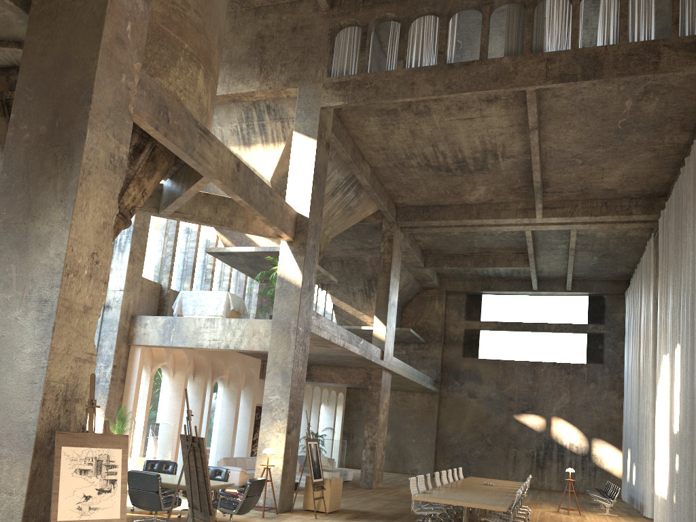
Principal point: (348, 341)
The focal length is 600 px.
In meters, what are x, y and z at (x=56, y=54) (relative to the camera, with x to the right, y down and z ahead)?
(-3.12, -3.07, 6.38)

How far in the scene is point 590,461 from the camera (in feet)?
84.0

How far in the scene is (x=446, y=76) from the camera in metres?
12.4

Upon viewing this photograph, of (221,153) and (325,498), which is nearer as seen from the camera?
(221,153)

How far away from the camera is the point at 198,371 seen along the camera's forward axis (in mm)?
17121

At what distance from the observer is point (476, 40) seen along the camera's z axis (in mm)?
17894

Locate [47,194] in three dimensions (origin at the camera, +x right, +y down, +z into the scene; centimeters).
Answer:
(-306, -150, 608)

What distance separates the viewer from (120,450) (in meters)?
5.89

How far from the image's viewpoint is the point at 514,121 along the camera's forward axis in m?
14.2

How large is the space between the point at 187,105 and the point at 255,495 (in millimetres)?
6174

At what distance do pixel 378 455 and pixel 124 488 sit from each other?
46.2 feet

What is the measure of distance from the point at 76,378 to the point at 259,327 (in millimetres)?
7293

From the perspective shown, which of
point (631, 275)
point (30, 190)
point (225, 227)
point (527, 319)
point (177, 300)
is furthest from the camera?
point (527, 319)

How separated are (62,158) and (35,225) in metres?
0.74

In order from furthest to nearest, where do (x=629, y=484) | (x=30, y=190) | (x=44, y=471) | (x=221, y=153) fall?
(x=629, y=484) > (x=221, y=153) > (x=30, y=190) > (x=44, y=471)

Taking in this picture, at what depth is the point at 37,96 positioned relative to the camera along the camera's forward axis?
6.37 meters

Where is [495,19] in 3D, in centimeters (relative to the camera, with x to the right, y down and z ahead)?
(417, -914, 1693)

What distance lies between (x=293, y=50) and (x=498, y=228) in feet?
29.9

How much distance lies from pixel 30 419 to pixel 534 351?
174 feet

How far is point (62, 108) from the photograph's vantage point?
20.4 feet

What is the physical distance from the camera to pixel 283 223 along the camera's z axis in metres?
12.3

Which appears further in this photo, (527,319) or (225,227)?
(527,319)

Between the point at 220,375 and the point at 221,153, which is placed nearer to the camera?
the point at 221,153
